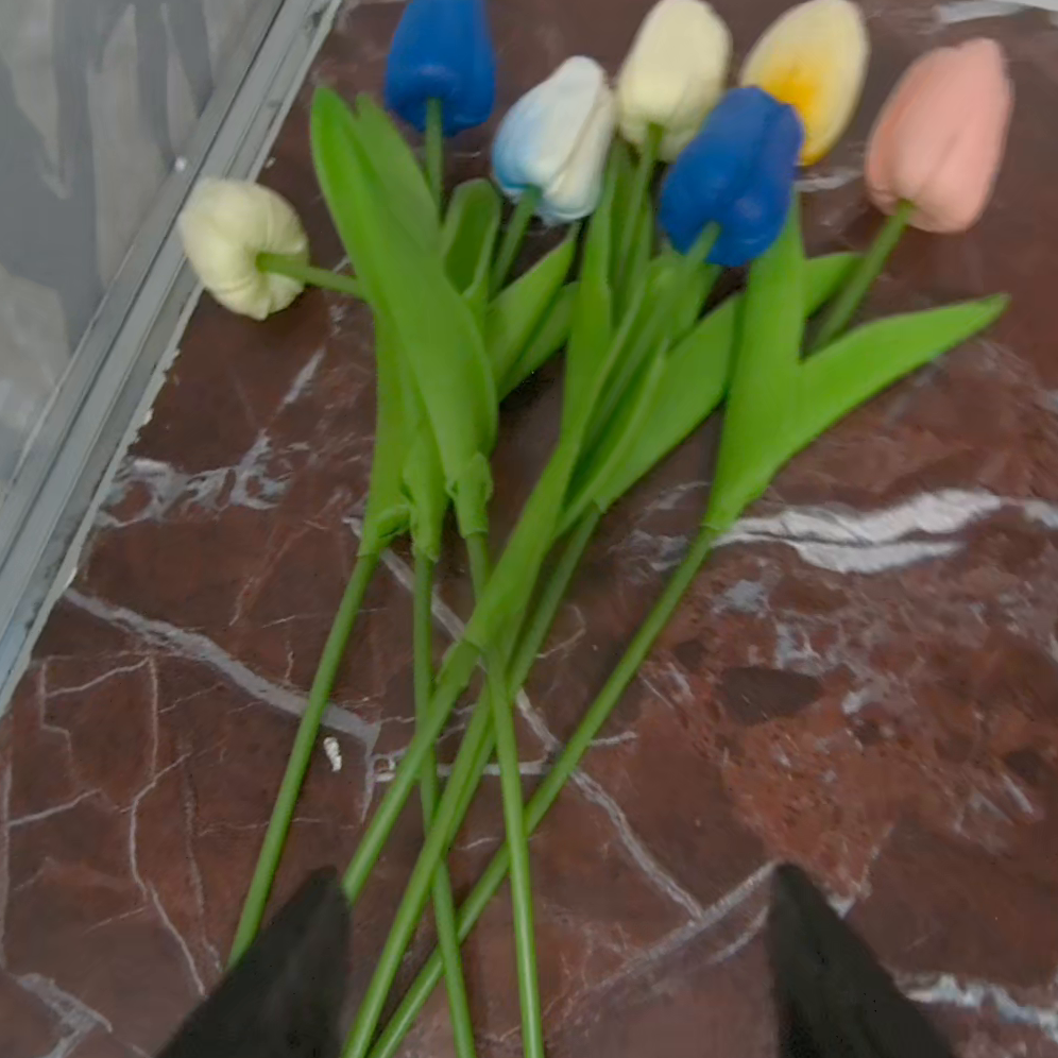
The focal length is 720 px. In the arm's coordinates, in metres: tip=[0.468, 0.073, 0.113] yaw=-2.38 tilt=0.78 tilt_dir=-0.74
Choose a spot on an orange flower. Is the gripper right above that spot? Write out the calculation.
Orange flower: at (936, 139)
Going straight down, the gripper lands at: (576, 832)
Gap right in the image ≈ 0.106 m
Gap up in the image ≈ 0.170 m
Image right, in the arm's axes = (cos(yaw), sin(yaw)) = (cos(-2.38), sin(-2.38)) = (-0.724, -0.690)
Image up, in the arm's axes = (-sin(yaw), cos(yaw)) = (0.690, -0.724)
Move = gap right × image right + gap up × image up = 0.106 × (-0.724, -0.690) + 0.170 × (0.690, -0.724) = (0.041, -0.196) m
New position = tip + move = (0.468, 0.073) + (0.041, -0.196) = (0.509, -0.123) m
Distance to move = √(0.041² + (-0.196)²) = 0.200 m
Lined up (within 0.02 m)? 0.200 ≥ 0.02, so no
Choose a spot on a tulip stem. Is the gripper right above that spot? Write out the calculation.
Tulip stem: at (872, 258)
Going straight down, the gripper lands at: (576, 832)
Gap right in the image ≈ 0.091 m
Gap up in the image ≈ 0.148 m
Image right, in the arm's axes = (cos(yaw), sin(yaw)) = (cos(-2.38), sin(-2.38)) = (-0.724, -0.690)
Image up, in the arm's axes = (-sin(yaw), cos(yaw)) = (0.690, -0.724)
Move = gap right × image right + gap up × image up = 0.091 × (-0.724, -0.690) + 0.148 × (0.690, -0.724) = (0.036, -0.170) m
New position = tip + move = (0.468, 0.073) + (0.036, -0.170) = (0.504, -0.097) m
Distance to move = √(0.036² + (-0.170)²) = 0.174 m
Lined up (within 0.02 m)? 0.174 ≥ 0.02, so no
